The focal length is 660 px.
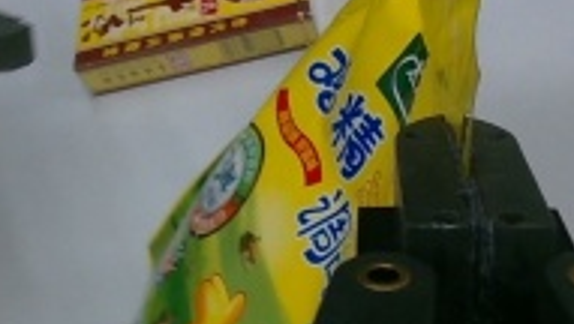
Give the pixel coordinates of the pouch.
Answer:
[283, 205]

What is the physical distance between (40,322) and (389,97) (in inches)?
7.75

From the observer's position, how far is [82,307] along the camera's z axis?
0.955 feet

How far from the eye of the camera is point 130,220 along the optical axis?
0.308 meters

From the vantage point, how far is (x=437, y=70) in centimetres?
14.2

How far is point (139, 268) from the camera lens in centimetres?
29.3

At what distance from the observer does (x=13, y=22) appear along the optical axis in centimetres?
18.0

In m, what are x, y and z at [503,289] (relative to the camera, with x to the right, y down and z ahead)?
(0.026, 0.016, 0.077)

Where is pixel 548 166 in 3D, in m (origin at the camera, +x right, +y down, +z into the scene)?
(0.111, 0.002, 0.264)

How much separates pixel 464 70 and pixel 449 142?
0.082 feet

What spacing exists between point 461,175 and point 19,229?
274 millimetres

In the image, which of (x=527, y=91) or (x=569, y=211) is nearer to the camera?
(x=569, y=211)

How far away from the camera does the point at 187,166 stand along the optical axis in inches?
12.41

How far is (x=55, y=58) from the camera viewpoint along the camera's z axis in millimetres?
378

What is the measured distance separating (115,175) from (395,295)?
0.890 ft

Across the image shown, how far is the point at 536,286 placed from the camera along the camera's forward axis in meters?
0.070

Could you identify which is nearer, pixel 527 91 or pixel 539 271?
pixel 539 271

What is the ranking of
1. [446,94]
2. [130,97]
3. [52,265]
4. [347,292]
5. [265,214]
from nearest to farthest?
[347,292] < [446,94] < [265,214] < [52,265] < [130,97]
